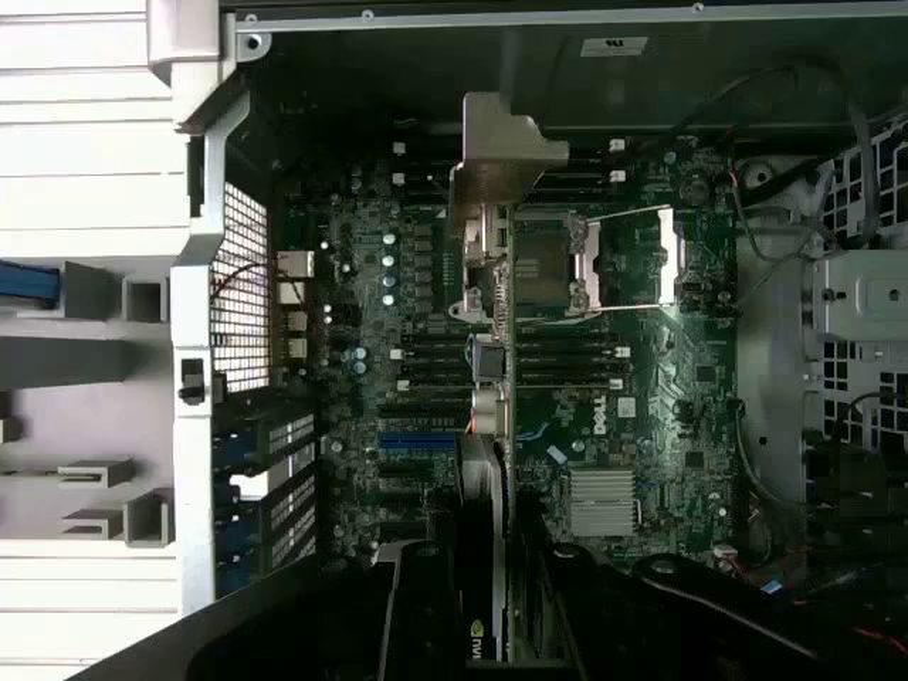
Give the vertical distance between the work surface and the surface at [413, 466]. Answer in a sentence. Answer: It's 0.018 metres up.
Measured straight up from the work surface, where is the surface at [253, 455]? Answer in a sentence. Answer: It's 0.124 metres up.
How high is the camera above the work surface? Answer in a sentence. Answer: It's 0.398 metres up.
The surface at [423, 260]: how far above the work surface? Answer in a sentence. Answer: Its height is 0.023 metres.
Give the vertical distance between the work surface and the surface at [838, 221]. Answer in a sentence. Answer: Its height is 0.024 metres.
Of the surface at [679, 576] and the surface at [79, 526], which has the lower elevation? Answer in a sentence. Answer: It's the surface at [79, 526].
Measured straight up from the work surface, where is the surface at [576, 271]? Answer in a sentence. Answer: Its height is 0.023 metres.
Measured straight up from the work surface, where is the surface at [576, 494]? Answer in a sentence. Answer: It's 0.019 metres up.
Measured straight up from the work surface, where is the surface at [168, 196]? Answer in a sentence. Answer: It's 0.000 metres up.
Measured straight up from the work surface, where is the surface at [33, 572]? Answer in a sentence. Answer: It's 0.000 metres up.
